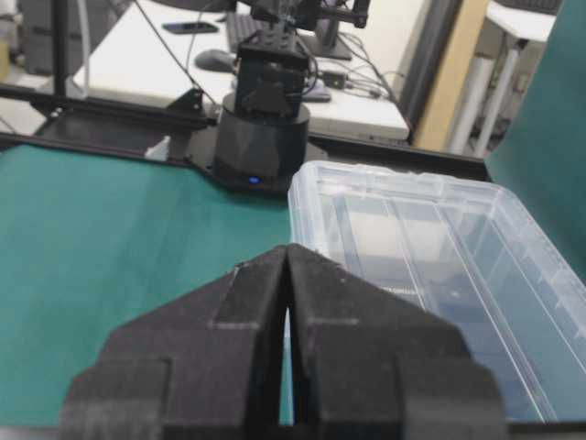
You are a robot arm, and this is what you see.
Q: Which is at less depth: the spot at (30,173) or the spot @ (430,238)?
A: spot @ (430,238)
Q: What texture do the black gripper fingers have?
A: They have a stepped, ribbed look with bands running across them.
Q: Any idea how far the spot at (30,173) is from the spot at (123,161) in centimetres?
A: 10.5
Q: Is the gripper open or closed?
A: The gripper looks closed, with its fingertips together.
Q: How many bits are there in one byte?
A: Eight bits
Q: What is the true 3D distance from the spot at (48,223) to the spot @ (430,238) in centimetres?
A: 36.4
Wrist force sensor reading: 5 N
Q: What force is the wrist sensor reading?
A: The wrist force sensor is reading 5 N.
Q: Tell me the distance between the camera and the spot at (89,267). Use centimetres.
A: 53.2
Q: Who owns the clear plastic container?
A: I can't tell from the photo who owns the container.
